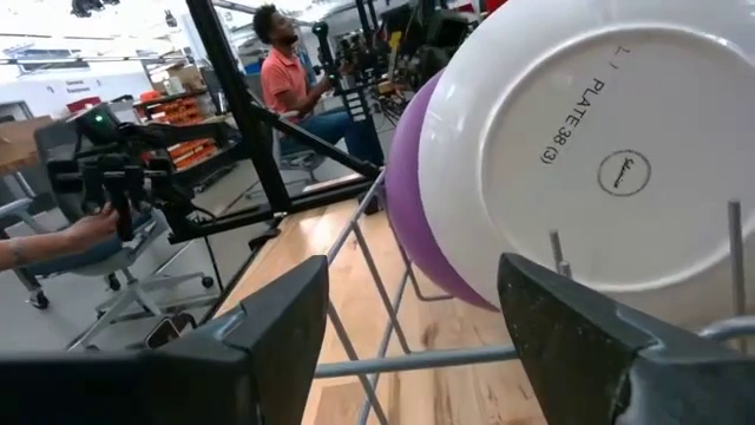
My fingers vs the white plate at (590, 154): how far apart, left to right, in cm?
Right: 9.0 cm
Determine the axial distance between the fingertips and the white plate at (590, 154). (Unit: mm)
82 mm
